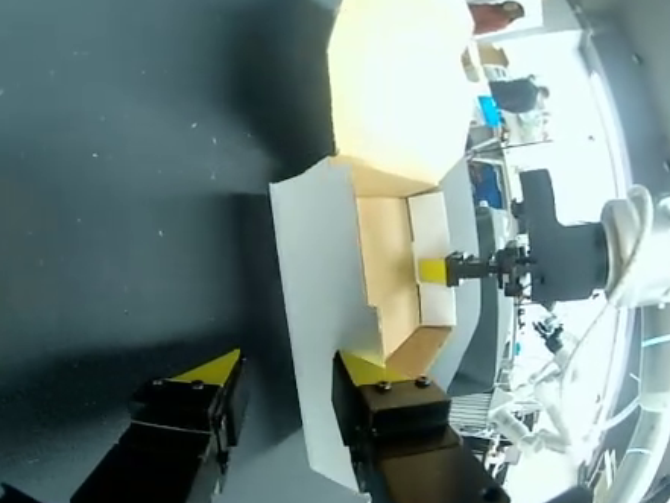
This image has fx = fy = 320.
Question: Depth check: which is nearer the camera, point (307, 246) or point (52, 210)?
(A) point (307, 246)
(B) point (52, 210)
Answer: B

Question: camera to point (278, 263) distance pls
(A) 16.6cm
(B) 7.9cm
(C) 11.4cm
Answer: A

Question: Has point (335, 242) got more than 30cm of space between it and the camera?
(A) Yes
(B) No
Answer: B

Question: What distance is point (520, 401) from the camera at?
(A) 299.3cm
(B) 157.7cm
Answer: B

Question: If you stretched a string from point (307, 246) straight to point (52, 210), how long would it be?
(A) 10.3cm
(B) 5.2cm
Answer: A

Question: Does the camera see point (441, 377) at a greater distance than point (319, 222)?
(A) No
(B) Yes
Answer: B

